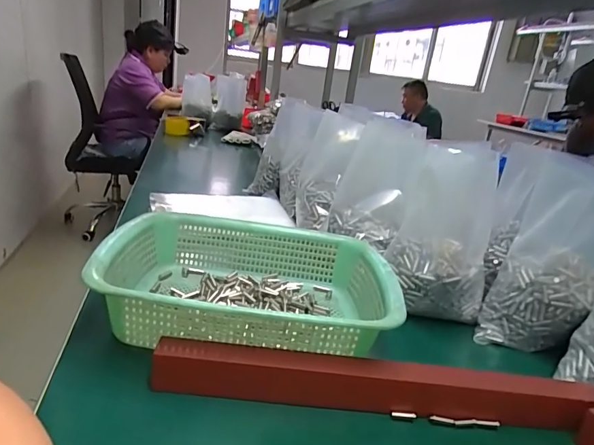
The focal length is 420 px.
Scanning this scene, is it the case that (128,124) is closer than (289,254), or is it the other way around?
(289,254)

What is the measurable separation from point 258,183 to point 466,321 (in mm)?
567

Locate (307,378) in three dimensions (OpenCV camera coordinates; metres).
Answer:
(0.009, 0.133, 0.354)

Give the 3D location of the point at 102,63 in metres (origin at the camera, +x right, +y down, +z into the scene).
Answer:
(-1.132, -0.925, 2.431)

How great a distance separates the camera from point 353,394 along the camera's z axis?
36.3 centimetres

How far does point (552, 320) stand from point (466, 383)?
17.5cm

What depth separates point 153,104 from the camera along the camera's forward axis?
2.15 meters

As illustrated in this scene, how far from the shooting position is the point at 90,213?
245.6 cm

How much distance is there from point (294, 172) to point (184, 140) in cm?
78.3

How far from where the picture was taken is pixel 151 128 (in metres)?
2.24

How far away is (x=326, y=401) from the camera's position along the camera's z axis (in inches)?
14.35

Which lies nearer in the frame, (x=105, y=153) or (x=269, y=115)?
(x=269, y=115)

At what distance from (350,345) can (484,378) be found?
0.406ft

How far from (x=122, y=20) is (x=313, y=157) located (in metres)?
2.16

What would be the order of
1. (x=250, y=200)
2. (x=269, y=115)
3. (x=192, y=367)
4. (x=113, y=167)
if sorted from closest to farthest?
(x=192, y=367)
(x=250, y=200)
(x=269, y=115)
(x=113, y=167)

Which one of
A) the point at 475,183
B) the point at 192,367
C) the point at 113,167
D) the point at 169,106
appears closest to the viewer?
the point at 192,367

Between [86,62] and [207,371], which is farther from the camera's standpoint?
[86,62]

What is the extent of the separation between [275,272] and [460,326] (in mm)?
247

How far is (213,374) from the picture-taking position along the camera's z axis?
0.35 meters

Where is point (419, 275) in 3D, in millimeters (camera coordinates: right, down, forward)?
(149, 65, 510)

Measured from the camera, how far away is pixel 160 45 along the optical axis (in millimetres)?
2208

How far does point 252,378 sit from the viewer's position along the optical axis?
1.153 ft

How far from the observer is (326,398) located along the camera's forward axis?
0.36m
